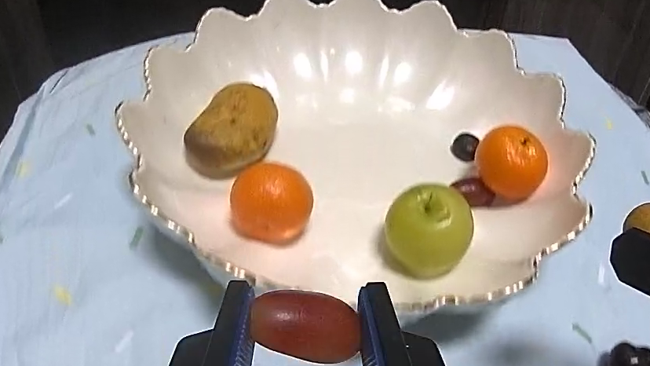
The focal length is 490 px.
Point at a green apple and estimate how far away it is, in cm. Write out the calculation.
Position in the image: (429, 229)
Endpoints: (428, 183), (428, 279)
Span in the image = 279 − 183 = 96 px
Actual span ≈ 5.1 cm
Distance from the camera = focal length × actual span ÷ span in the image = 490 × 5.1 ÷ 96 = 26.0 cm
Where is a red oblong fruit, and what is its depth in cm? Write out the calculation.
Position in the image: (307, 322)
Endpoints: (301, 359), (310, 292)
Span in the image = √((310 − 301)² + (359 − 292)²) = 68 px
Actual span ≈ 1.6 cm
Distance from the camera = focal length × actual span ÷ span in the image = 490 × 1.6 ÷ 68 = 11.5 cm
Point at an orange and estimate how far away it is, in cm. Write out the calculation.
Position in the image: (271, 201)
Endpoints: (230, 193), (311, 213)
Span in the image = √((311 − 230)² + (213 − 193)²) = 83 px
Actual span ≈ 4.5 cm
Distance from the camera = focal length × actual span ÷ span in the image = 490 × 4.5 ÷ 83 = 26.6 cm
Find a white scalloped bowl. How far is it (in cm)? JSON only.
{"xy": [392, 47], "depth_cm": 37.5}
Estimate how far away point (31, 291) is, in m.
0.24
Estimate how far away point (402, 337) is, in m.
0.09
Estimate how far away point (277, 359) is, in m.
0.23
